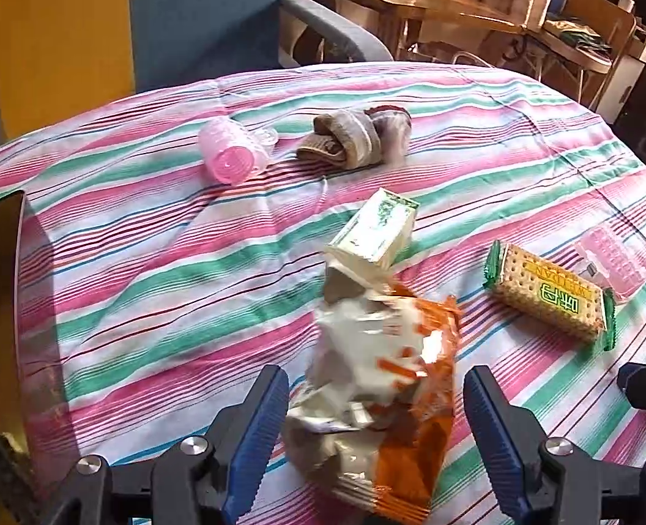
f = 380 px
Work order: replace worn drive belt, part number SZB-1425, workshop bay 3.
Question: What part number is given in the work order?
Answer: SZB-1425

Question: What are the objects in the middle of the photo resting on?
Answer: A table covered with a striped cloth

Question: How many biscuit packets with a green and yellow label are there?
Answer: One

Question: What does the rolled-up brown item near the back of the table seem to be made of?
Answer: Knitted fabric

Question: So how far away from us is the striped tablecloth near (x=169, y=273) in this picture (millimetres)? No need to be exact. Just the number.
Answer: 225

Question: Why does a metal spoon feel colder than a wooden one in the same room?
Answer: Metal conducts heat away from your hand faster than wood does.

